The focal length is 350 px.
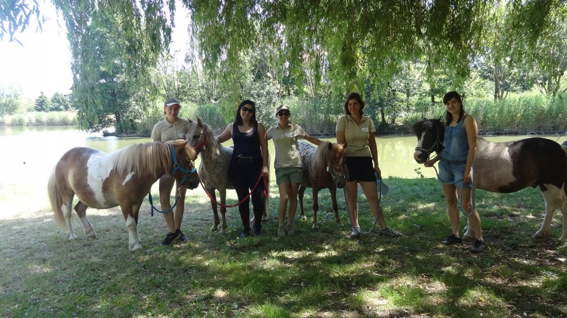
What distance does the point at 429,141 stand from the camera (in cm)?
391

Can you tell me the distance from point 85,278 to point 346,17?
15.1 ft

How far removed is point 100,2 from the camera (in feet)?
13.0

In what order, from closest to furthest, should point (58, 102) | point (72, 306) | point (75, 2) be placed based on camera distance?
1. point (72, 306)
2. point (75, 2)
3. point (58, 102)

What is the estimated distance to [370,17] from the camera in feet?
16.1

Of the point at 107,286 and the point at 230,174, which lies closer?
the point at 107,286

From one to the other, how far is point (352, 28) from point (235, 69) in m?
1.86

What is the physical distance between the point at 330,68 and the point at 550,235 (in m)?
3.82

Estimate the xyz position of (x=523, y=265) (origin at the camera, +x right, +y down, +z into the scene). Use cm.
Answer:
(228, 101, 331)

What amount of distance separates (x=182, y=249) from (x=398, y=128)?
2149 cm

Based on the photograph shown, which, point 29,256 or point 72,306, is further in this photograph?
point 29,256

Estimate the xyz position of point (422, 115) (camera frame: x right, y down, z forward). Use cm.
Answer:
(888, -280, 2231)

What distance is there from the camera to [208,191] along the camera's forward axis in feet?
16.3

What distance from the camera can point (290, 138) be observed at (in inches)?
169

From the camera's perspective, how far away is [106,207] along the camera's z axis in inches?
162

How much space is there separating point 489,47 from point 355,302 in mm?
5786

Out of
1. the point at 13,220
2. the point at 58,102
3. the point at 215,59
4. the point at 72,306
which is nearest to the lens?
the point at 72,306

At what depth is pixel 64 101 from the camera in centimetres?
2659

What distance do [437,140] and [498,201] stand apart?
3135 mm

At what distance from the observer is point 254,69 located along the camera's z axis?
970 inches

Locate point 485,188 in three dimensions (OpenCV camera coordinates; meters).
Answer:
(2.42, 0.35, 4.17)

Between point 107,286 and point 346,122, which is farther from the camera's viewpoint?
point 346,122

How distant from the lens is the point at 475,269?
10.6 feet
